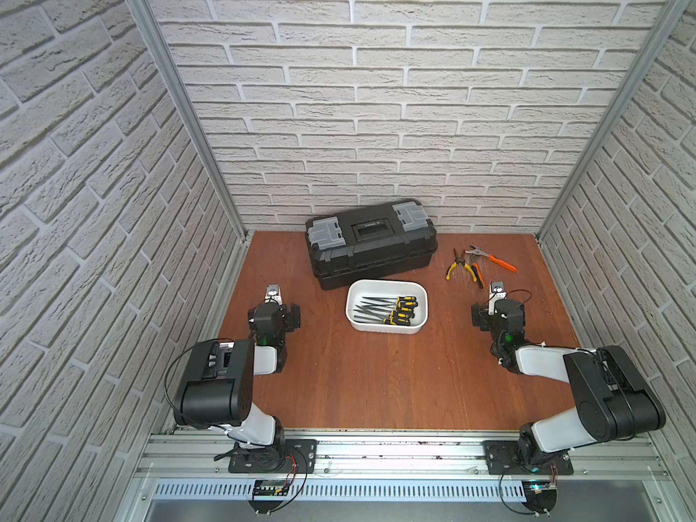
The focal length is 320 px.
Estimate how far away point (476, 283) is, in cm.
108.2
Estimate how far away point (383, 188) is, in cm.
111.4
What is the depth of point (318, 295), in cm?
105.4
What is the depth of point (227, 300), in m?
1.053
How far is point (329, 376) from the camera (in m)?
0.883
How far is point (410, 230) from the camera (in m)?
0.997
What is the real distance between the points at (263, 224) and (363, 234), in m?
0.491
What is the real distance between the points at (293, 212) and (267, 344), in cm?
59.1
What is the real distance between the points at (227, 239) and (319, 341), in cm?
55.4
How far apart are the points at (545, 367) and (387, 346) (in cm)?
44.9
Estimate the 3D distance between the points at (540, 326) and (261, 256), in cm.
98.7
